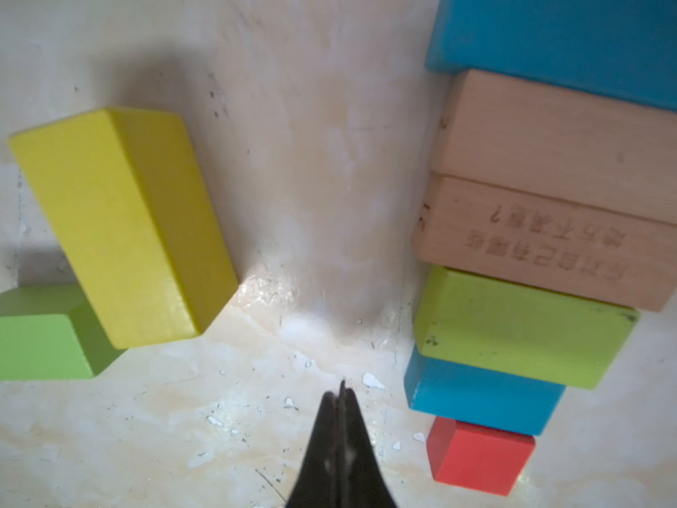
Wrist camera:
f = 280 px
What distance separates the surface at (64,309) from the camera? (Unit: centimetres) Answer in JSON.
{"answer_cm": 9.3}

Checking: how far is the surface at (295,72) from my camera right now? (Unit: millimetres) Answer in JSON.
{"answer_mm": 85}

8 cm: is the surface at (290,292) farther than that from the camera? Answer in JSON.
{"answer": true}

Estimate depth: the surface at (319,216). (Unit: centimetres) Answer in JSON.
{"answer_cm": 10.0}

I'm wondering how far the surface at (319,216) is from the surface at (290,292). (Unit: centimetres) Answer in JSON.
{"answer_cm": 3.1}

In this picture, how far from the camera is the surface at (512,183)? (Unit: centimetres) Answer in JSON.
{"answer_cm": 7.8}

